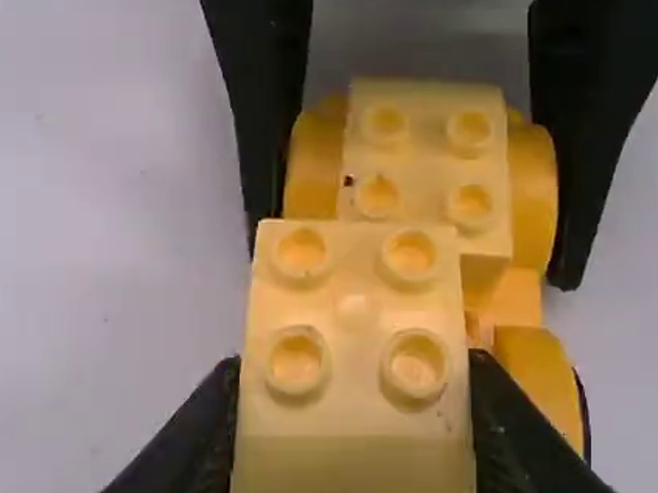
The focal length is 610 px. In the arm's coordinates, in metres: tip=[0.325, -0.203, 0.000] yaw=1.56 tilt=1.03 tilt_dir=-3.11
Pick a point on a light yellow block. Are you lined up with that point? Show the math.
Light yellow block: pixel (355, 394)
Spot straight below the gripper: (355, 388)
Gap right in the image: about 0.001 m
Gap up in the image: about -0.004 m
Image right, in the arm's axes = (cos(yaw), sin(yaw)) = (cos(1.56), sin(1.56)) = (0.011, 1.000)
Image up, in the arm's axes = (-sin(yaw), cos(yaw)) = (-1.000, 0.011)
Move = gap right * image right + gap up * image up = 0.001 * (0.011, 1.000) + (-0.004) * (-1.000, 0.011) = (0.004, 0.001) m
New position = tip + move = (0.325, -0.203) + (0.004, 0.001) = (0.329, -0.202) m
Length of the move = sqrt(0.004^2 + 0.001^2) = 0.004 m
Lined up (within 0.02 m)? 0.004 < 0.02, so yes
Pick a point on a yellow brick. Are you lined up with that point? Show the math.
Yellow brick: pixel (423, 142)
Spot straight below the gripper: (355, 388)
Gap right in the image: about 0.014 m
Gap up in the image: about 0.044 m
Image right, in the arm's axes = (cos(yaw), sin(yaw)) = (cos(1.56), sin(1.56)) = (0.011, 1.000)
Image up, in the arm's axes = (-sin(yaw), cos(yaw)) = (-1.000, 0.011)
Move = gap right * image right + gap up * image up = 0.014 * (0.011, 1.000) + 0.044 * (-1.000, 0.011) = (-0.044, 0.014) m
New position = tip + move = (0.325, -0.203) + (-0.044, 0.014) = (0.281, -0.189) m
Length of the move = sqrt((-0.044)^2 + 0.014^2) = 0.046 m
Lined up (within 0.02 m)? 0.046 >= 0.02, so no
